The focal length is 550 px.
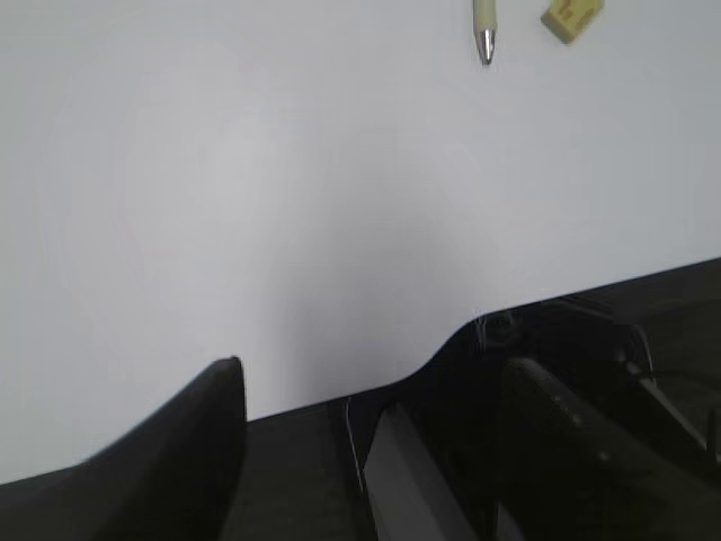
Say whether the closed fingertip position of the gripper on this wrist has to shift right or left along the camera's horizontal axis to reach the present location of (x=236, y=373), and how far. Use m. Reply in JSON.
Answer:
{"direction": "left", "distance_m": 0.027}

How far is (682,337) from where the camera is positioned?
3.699ft

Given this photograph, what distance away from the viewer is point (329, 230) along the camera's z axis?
0.294m

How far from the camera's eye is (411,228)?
0.298 metres

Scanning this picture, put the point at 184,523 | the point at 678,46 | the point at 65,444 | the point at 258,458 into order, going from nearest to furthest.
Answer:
the point at 184,523 → the point at 65,444 → the point at 678,46 → the point at 258,458

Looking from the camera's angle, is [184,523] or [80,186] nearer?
[184,523]

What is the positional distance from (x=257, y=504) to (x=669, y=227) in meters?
1.025

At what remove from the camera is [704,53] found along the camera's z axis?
1.030 feet

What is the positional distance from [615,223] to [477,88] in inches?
4.21

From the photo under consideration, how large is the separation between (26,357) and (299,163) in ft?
0.550

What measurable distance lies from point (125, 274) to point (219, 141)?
83mm

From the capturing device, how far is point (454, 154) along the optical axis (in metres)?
0.301

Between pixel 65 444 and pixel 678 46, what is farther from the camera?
pixel 678 46

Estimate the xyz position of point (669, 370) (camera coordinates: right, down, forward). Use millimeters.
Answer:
(620, 242, 1122)

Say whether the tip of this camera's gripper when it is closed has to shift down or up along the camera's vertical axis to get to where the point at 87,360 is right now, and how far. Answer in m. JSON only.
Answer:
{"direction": "down", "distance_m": 0.024}

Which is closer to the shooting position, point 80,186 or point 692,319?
point 80,186

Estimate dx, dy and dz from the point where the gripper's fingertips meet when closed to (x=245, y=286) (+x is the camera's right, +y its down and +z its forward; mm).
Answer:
(-63, -12, 169)

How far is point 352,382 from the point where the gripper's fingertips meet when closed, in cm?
17.7

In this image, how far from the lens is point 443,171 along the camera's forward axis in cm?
30.0

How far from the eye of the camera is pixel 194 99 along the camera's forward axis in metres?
0.289

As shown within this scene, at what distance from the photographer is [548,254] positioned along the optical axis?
1.000 ft

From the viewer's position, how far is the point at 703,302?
1134 mm

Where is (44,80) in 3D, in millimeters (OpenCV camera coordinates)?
(-160, -85, 283)

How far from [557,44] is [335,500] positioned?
1.037 metres

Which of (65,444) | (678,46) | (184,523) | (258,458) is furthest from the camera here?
(258,458)

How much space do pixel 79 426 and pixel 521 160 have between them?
10.55 inches

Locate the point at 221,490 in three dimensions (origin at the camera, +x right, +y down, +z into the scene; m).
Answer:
(-0.026, 0.045, 0.104)
